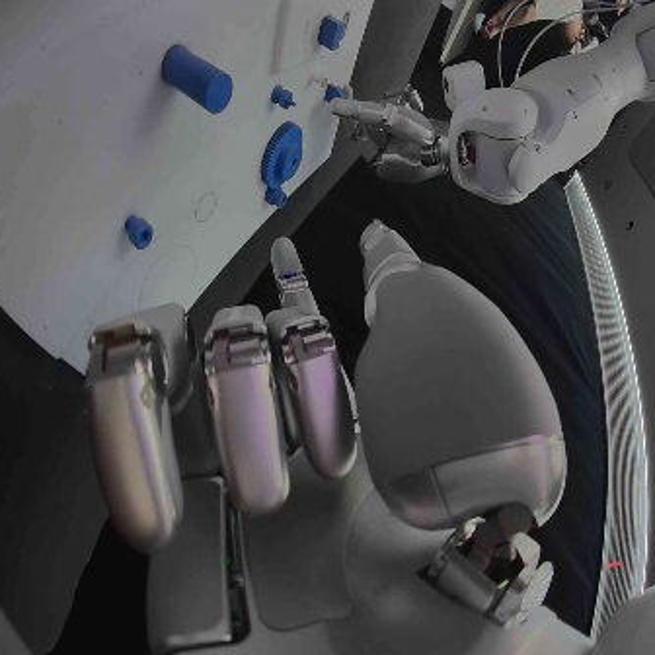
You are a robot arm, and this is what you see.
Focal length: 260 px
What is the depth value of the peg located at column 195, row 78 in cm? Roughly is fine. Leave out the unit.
9
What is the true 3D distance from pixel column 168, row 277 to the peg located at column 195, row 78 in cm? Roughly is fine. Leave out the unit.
15
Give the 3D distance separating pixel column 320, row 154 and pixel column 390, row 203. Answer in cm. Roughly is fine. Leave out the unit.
70
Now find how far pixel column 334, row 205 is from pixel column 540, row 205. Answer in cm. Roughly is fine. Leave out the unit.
169
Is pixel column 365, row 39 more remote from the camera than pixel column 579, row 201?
no
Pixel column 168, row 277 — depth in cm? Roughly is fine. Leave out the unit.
20
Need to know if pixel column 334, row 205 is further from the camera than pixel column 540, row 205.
no
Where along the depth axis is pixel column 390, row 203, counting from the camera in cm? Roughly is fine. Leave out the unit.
98
